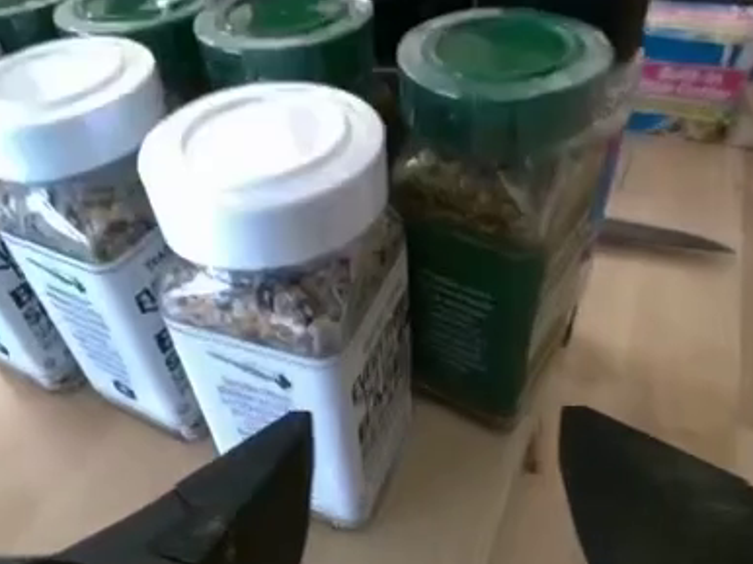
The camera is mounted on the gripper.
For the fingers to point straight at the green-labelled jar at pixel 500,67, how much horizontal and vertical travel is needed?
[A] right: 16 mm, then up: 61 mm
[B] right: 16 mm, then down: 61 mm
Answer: A
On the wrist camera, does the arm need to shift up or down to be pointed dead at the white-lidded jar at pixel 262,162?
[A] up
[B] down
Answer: A
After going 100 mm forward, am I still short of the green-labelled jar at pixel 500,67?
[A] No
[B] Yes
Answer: A
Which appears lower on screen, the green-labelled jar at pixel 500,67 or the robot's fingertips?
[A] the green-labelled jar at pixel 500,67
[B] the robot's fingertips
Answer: B
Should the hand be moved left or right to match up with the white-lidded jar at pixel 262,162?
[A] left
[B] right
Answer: A
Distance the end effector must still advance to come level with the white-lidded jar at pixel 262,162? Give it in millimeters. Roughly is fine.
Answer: 15 mm.
